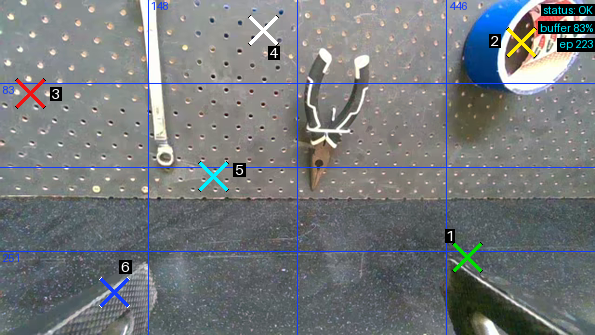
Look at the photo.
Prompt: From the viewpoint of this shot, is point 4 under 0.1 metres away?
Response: no

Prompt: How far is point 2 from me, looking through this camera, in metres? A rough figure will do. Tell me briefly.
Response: In camera coordinates, point 2 has a depth of 0.33 metres.

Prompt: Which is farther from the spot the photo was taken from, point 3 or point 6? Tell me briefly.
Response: Between point 3 and point 6, the object deeper in the scene is point 3.

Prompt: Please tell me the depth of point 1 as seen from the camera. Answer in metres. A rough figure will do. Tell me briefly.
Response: In this image, the depth of point 1 is roughly 0.32 metres.

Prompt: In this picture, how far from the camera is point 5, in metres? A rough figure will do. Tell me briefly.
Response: Point 5 lies at roughly 0.35 metres from the camera.

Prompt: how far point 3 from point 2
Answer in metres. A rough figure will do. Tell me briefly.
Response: The 3D distance between point 3 and point 2 comes to 0.51 metres.

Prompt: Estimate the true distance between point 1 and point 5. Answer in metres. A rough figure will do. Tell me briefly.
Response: Between point 1 and point 5, the distance is 0.30 metres.

